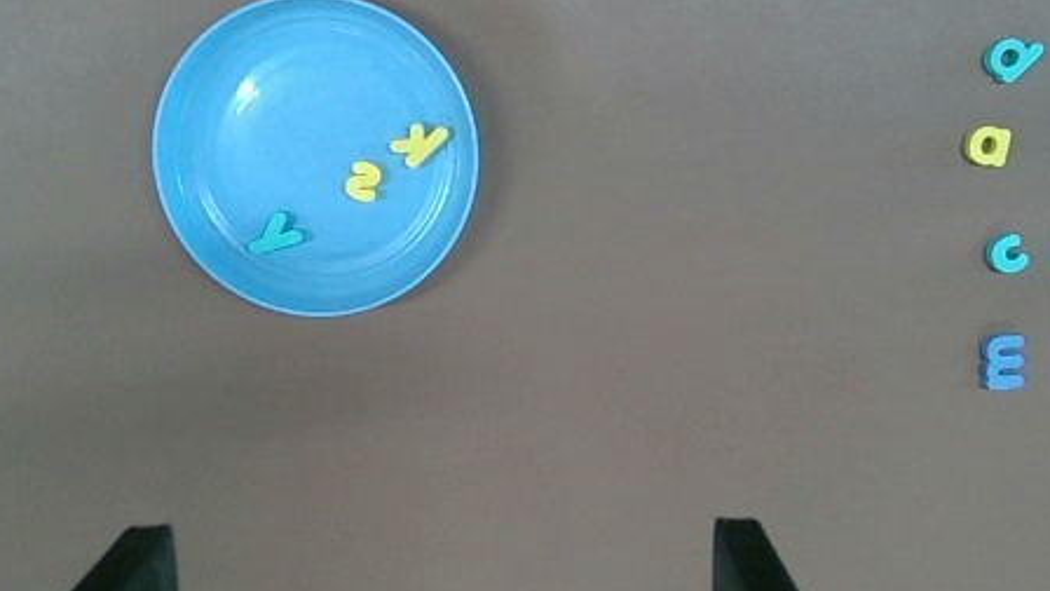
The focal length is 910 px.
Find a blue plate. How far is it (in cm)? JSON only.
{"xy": [221, 212], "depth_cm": 57.3}
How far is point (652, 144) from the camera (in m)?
0.58
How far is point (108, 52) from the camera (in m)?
0.57
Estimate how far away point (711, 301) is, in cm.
59.1
